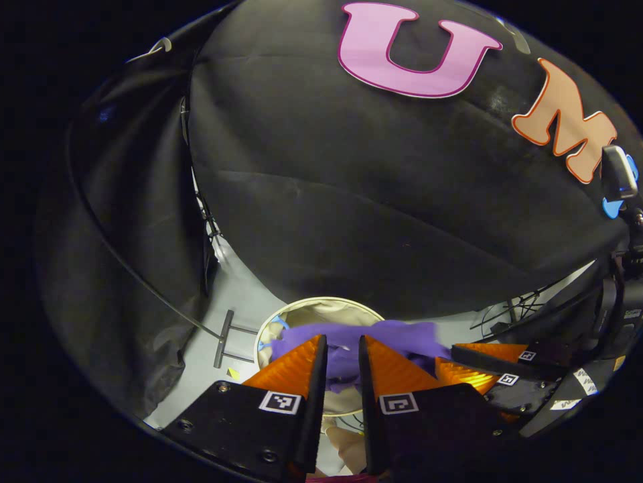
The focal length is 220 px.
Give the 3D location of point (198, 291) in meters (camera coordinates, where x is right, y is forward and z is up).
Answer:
(-0.528, 0.781, -0.233)

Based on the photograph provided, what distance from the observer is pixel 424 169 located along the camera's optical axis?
0.350 meters

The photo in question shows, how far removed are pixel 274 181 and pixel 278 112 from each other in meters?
0.181

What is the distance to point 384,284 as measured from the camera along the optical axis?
2.205 ft

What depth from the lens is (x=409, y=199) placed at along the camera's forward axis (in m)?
0.413

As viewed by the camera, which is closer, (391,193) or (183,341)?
(391,193)

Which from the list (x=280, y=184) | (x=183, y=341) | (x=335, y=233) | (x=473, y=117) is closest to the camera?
(x=473, y=117)

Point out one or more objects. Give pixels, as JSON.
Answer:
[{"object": "clothes", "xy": [353, 342]}]

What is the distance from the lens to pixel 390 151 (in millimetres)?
345

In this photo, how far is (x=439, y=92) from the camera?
226 millimetres

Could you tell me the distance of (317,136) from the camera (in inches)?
14.19

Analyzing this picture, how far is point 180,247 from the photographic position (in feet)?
1.969

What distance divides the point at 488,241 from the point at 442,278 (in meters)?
0.207

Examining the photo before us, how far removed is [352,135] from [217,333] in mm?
1009

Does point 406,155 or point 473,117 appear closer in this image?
point 473,117

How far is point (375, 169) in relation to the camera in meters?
0.384

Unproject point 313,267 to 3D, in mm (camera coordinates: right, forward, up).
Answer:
(-28, 693, -98)

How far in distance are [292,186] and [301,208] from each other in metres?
0.069
